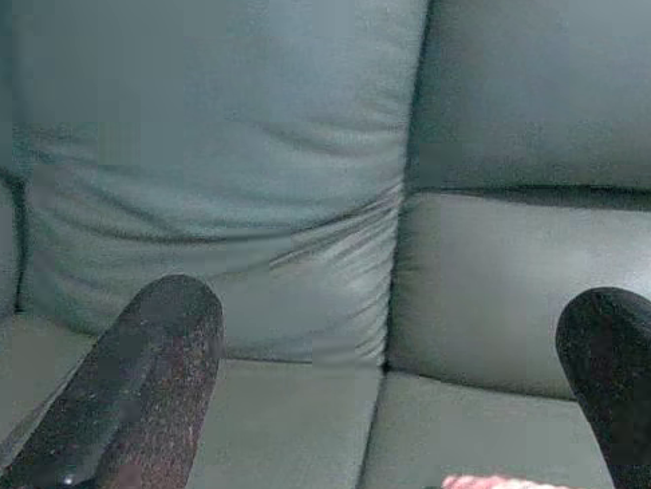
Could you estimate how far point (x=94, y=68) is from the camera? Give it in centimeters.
59.9 centimeters

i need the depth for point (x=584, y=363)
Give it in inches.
3.6 inches

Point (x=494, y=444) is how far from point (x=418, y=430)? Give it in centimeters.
7.8 centimeters

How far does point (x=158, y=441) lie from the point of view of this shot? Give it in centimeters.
7.0 centimeters

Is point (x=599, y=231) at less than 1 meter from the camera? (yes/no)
yes

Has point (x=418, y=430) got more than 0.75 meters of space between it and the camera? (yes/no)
no

